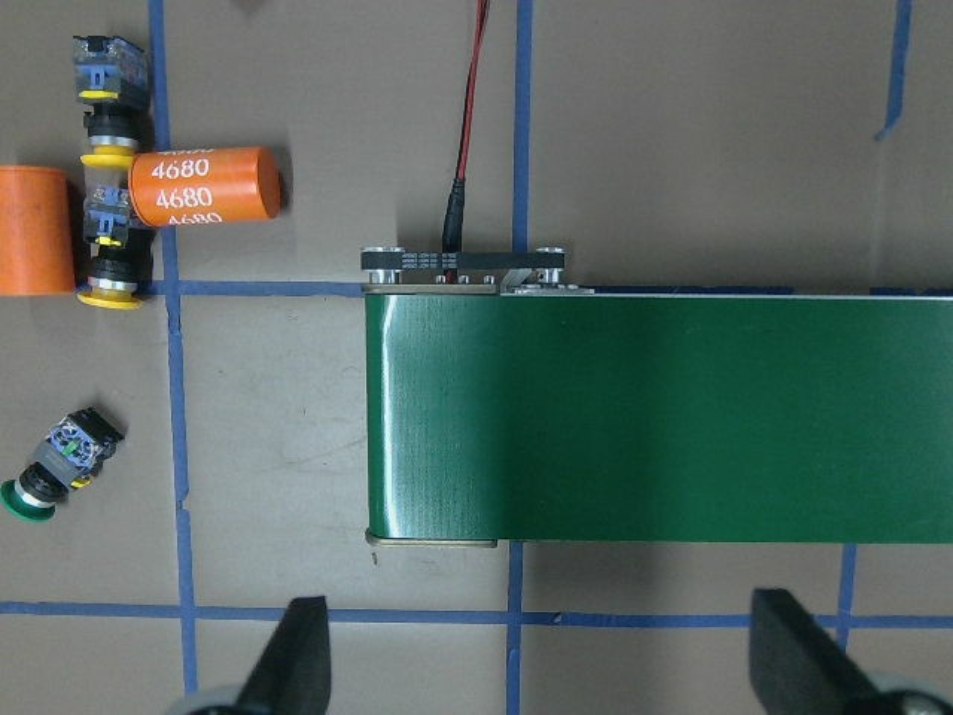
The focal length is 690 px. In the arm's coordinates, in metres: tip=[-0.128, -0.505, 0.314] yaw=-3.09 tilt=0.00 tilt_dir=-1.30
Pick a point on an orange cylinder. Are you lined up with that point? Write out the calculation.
Orange cylinder: pixel (207, 186)
Going straight down, the gripper lands at: (505, 410)
Error right in the image ≈ -0.179 m
Error up in the image ≈ 0.138 m
Image right, in the arm's axes = (cos(yaw), sin(yaw)) = (cos(-3.09), sin(-3.09)) = (-0.999, -0.052)
Image up, in the arm's axes = (-sin(yaw), cos(yaw)) = (0.052, -0.999)
Move = error right × image right + error up × image up = -0.179 × (-0.999, -0.052) + 0.138 × (0.052, -0.999) = (0.186, -0.129) m
Target = tip + move = (-0.128, -0.505) + (0.186, -0.129) = (0.058, -0.634) m
Distance to move = √(0.186² + (-0.129)²) = 0.226 m
Lined up (within 0.02 m)? 0.226 ≥ 0.02, so no
